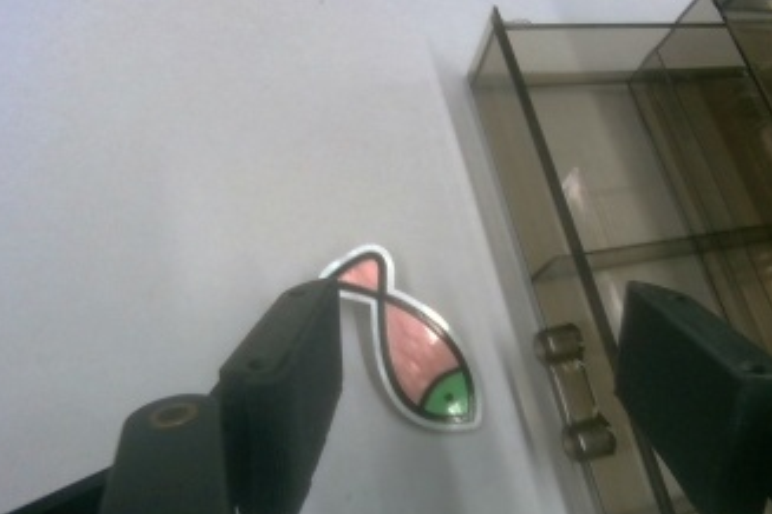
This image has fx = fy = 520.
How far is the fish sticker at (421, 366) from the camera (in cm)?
14.4
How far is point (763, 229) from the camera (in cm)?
18.9
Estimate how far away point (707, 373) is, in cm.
7.1
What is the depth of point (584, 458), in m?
0.13
